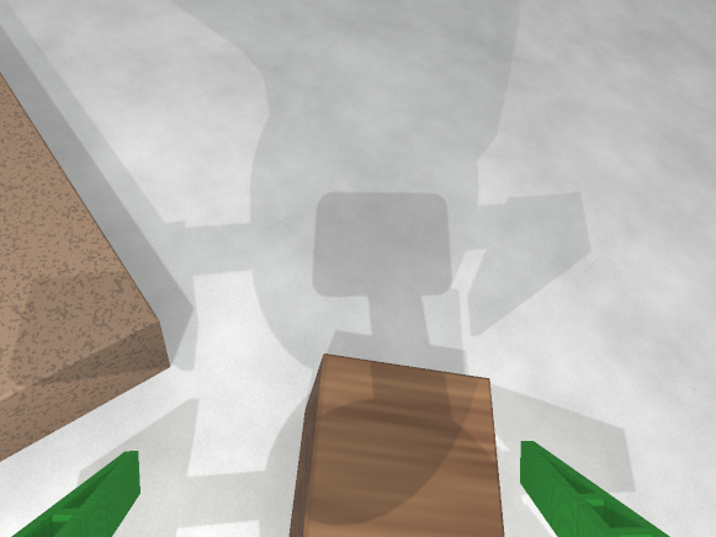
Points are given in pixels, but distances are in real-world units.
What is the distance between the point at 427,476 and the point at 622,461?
117 millimetres

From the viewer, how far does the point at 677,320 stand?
0.860ft

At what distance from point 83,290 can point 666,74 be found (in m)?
0.438

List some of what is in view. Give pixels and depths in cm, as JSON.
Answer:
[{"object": "block", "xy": [397, 464], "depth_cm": 14.1}]

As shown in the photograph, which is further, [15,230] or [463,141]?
[463,141]

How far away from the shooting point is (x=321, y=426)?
0.468 feet

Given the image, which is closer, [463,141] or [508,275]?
[508,275]

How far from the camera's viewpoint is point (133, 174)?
247 mm

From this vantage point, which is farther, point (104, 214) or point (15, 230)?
point (104, 214)

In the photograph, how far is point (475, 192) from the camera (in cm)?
28.7

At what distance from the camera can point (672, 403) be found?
0.234 meters

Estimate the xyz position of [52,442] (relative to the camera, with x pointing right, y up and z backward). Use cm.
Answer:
(-10.5, -6.0, -17.4)

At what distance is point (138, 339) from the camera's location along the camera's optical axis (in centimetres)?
16.7

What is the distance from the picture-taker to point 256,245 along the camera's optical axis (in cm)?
23.8

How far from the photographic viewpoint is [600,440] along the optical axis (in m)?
0.216

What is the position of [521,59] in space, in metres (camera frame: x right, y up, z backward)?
(0.120, 0.153, -0.378)

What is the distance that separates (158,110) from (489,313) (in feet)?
0.669

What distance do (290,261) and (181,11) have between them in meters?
0.208
